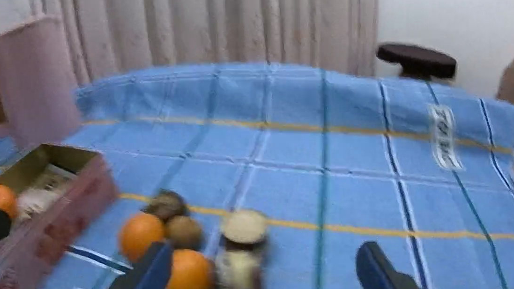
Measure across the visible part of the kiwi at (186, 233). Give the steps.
Actual span ~ 2.8 cm
Edges: (165, 233), (203, 233)
Span in pixels = 203 - 165 = 38 px
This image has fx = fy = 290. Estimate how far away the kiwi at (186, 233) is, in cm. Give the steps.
Distance from the camera = focal length * actual span / span in pixels = 290 * 2.8 / 38 = 21.4 cm
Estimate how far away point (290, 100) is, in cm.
35.9
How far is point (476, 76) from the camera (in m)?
1.81
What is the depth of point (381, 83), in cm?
33.8
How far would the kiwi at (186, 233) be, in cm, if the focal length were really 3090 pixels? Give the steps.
Distance from the camera = focal length * actual span / span in pixels = 3090 * 2.8 / 38 = 227.7 cm
